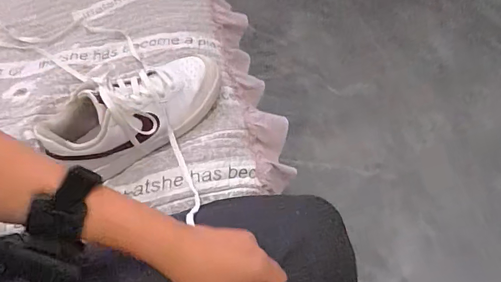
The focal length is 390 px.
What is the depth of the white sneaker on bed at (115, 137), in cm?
51.2
